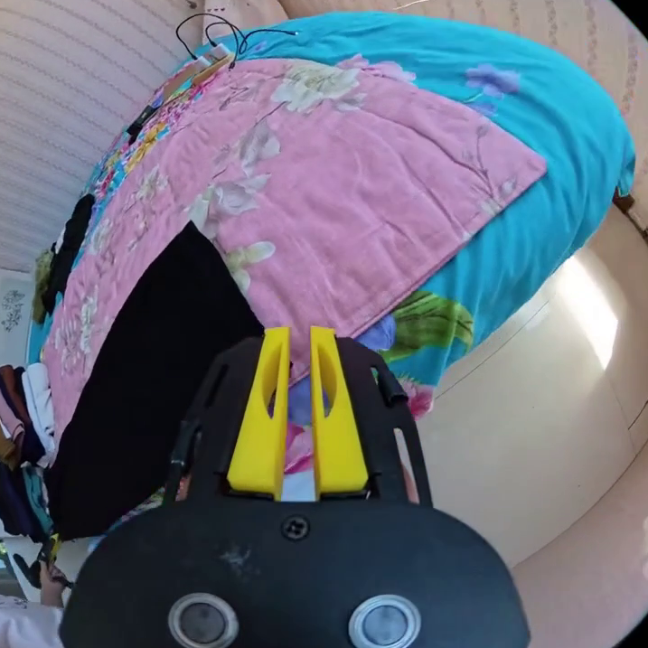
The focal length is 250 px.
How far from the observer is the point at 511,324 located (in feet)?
1.850

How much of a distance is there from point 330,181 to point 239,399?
199 mm

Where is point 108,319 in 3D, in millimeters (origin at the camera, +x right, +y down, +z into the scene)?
(-373, -10, 341)

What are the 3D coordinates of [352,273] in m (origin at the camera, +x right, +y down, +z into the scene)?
(0.020, -0.036, 0.177)

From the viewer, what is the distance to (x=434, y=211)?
161mm

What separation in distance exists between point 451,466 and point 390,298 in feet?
1.950

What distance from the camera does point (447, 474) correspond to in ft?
1.762

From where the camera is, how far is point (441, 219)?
15.8 centimetres

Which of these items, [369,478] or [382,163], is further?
[382,163]

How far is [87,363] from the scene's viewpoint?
0.363 m

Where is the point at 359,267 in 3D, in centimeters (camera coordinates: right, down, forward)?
(2.5, -4.0, 17.6)

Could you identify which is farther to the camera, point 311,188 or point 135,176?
point 135,176

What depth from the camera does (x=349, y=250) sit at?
0.181 meters

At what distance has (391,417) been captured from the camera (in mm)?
76

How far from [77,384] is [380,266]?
0.667m

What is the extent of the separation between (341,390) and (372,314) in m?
0.097

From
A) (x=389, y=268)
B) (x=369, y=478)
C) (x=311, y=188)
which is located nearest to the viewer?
(x=369, y=478)

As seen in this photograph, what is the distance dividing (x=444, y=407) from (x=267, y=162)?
0.629 m

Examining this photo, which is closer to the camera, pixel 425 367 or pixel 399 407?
pixel 399 407

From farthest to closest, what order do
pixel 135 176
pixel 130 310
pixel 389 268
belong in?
pixel 135 176 > pixel 130 310 > pixel 389 268

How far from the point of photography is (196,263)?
0.832 feet

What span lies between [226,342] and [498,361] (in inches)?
24.89

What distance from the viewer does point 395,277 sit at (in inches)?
6.59
